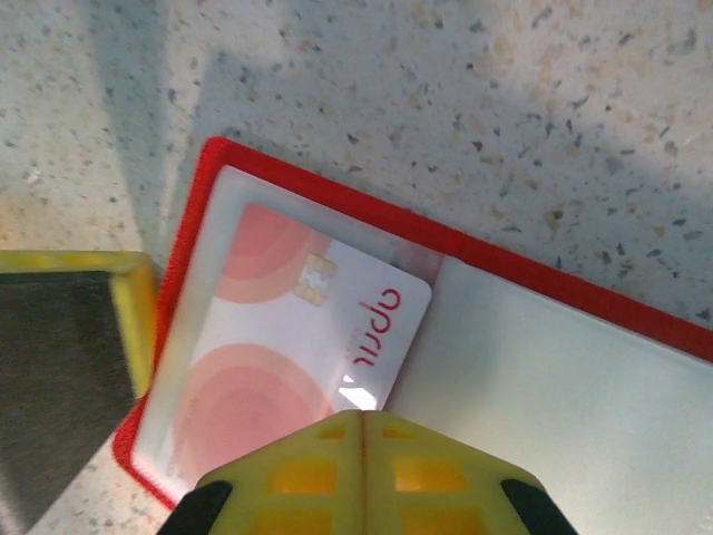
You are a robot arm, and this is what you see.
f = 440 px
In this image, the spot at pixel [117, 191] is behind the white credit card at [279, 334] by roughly 3.3 cm.
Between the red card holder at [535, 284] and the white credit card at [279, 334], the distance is 6.1 cm.
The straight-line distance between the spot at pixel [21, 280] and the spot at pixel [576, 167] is 11.0 cm.
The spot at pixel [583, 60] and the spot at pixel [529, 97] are 1.2 cm apart.
